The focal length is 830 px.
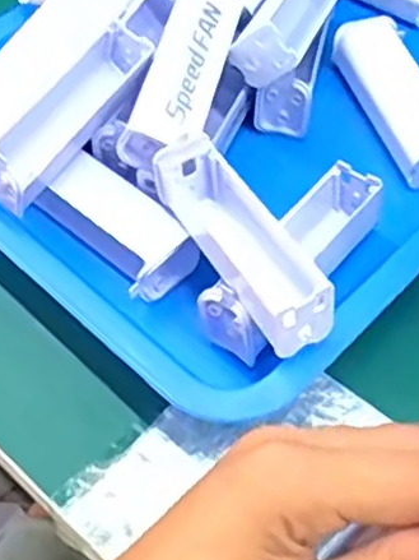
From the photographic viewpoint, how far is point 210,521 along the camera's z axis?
23.6 cm

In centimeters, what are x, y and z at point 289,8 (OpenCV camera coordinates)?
(4.4, -14.8, 44.8)

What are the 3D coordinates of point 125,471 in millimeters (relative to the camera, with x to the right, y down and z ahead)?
(-34, 77, 344)

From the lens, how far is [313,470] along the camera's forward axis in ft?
0.763

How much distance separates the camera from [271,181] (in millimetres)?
433

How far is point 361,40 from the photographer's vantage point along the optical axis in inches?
17.93

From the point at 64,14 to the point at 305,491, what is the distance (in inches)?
11.69

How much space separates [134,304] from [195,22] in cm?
14.0

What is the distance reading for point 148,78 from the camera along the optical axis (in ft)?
1.283

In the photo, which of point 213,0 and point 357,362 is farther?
point 213,0

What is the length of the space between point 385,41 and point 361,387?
20.3 centimetres

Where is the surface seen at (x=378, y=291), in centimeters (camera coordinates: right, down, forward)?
(7.1, 0.5, 35.0)

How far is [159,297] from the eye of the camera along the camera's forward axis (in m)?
0.386

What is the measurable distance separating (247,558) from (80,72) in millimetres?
260

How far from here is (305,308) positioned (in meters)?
0.308

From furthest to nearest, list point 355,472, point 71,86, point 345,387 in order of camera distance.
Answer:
point 71,86 > point 345,387 > point 355,472

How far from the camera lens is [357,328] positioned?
0.338 meters

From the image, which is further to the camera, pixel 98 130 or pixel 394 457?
pixel 98 130

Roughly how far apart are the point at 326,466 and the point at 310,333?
0.094m

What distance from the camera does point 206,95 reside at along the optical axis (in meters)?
0.388

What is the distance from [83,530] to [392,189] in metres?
0.222

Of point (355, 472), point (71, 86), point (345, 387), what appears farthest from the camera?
point (71, 86)

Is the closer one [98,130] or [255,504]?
[255,504]
